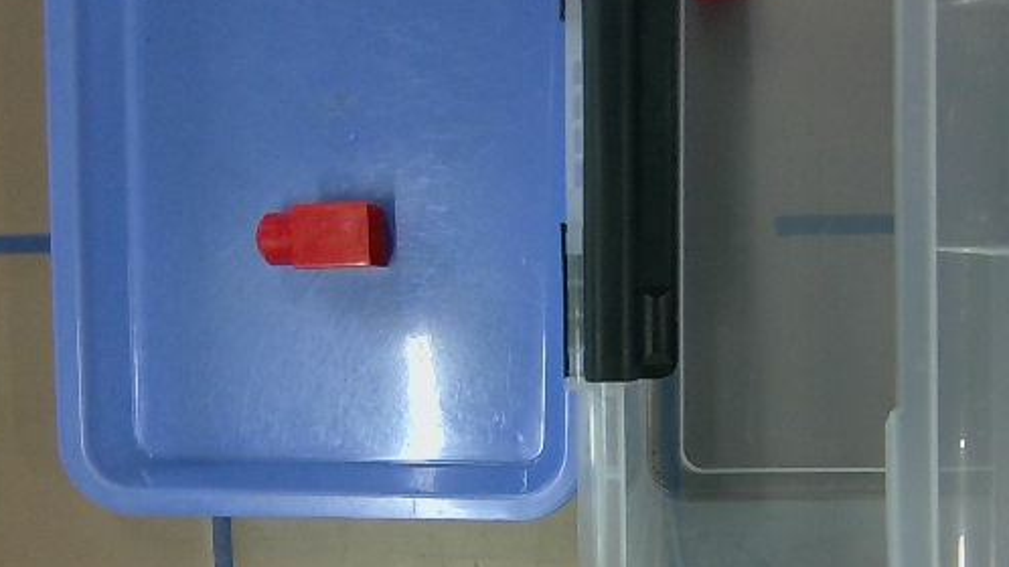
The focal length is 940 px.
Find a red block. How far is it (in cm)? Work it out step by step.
Location: (343, 231)
Opposite edges: (256, 238), (387, 232)
Apparent size = √((387 - 256)² + (238 - 232)²) = 131 px
True size ≈ 6.3 cm
Distance from the camera = focal length · true size / apparent size = 940 · 6.3 / 131 = 45.2 cm
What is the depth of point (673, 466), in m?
0.495
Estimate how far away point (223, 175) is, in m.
0.486
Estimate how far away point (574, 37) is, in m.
0.318
